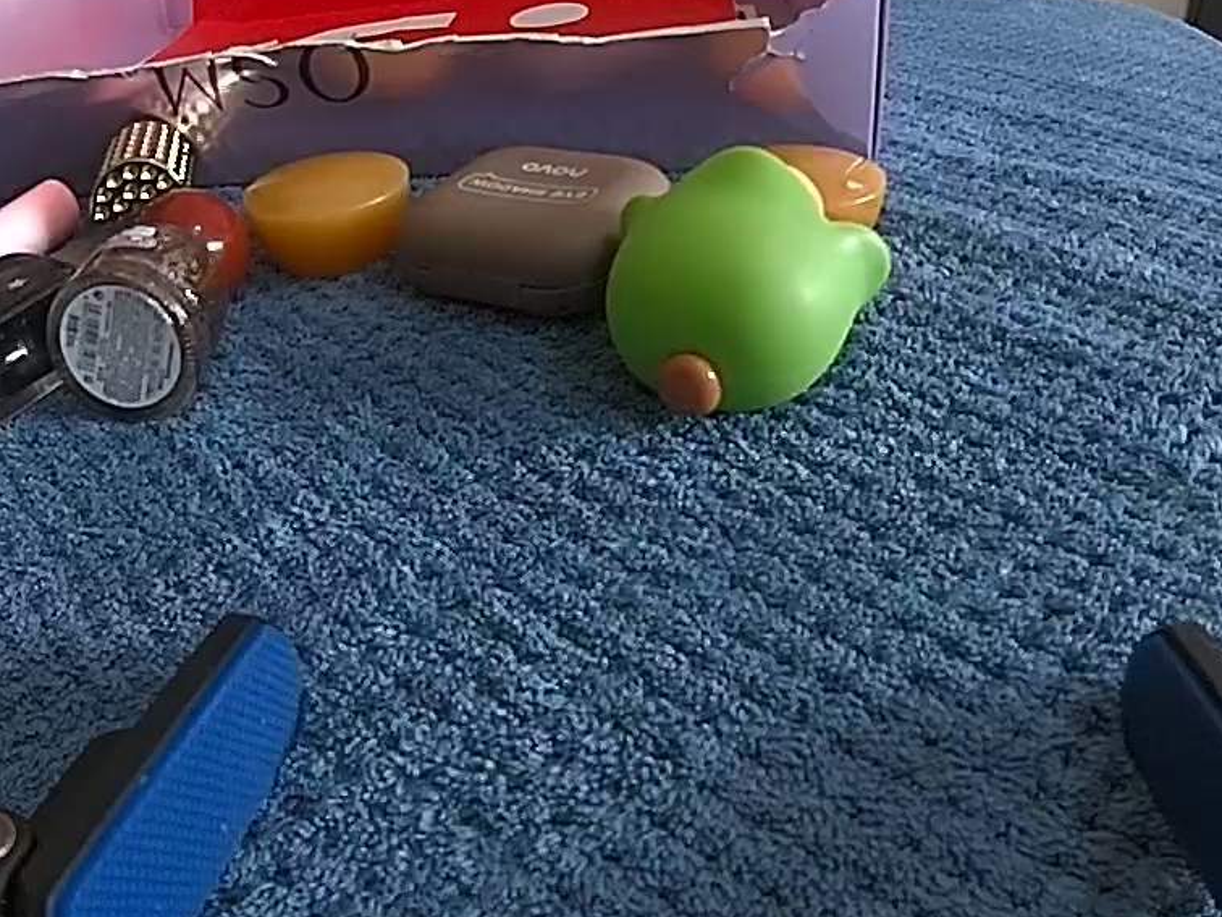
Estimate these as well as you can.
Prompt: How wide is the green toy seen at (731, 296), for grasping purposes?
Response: Around 4 cm

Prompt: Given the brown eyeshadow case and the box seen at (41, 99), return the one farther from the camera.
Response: The box

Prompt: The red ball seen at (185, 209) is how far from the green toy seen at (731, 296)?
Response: Around 11 cm

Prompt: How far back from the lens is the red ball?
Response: Around 18 cm

